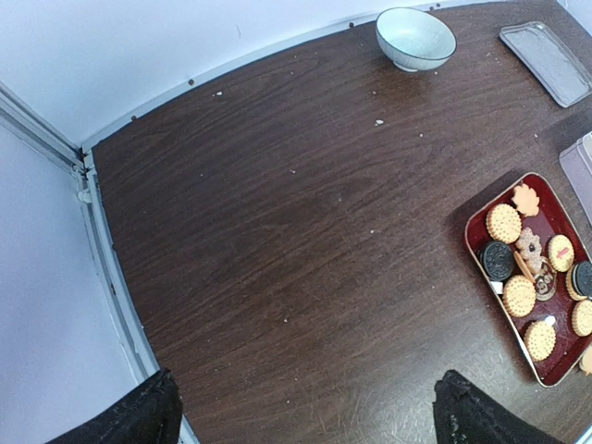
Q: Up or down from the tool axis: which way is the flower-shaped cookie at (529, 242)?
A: down
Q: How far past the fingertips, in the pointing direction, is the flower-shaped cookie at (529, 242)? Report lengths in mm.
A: 216
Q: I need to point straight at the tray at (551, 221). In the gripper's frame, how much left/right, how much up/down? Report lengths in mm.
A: right 325 and down 35
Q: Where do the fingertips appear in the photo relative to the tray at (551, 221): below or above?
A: below
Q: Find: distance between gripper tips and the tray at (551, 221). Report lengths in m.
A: 0.405
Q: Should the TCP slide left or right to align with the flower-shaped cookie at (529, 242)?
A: right
